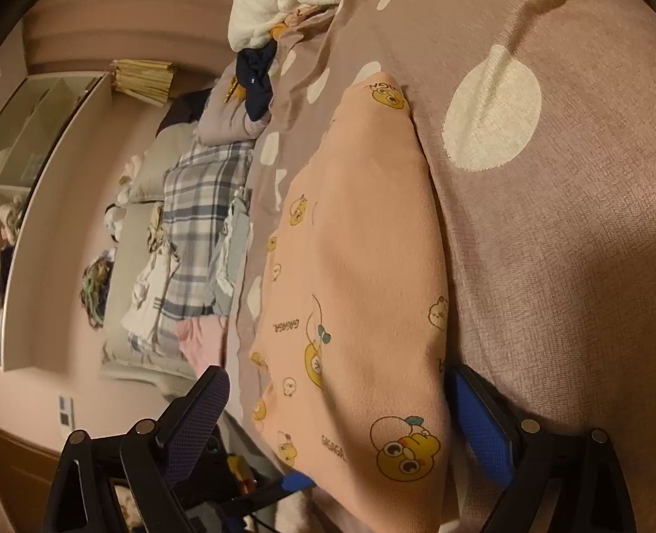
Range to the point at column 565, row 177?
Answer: 6.1 centimetres.
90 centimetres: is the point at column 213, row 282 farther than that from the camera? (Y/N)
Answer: N.
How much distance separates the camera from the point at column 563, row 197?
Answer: 6.1 centimetres.
